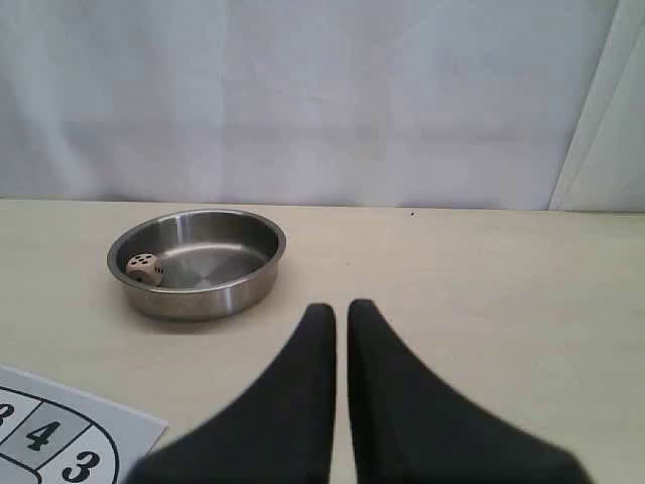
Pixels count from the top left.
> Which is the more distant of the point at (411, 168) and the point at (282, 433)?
The point at (411, 168), it's more distant.
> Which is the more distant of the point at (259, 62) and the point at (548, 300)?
The point at (259, 62), it's more distant.
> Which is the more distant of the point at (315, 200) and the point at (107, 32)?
The point at (315, 200), it's more distant.
